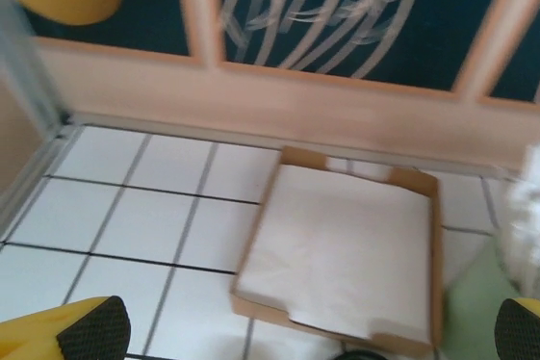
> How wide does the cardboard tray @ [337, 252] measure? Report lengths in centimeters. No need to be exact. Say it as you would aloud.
Twenty-two centimetres.
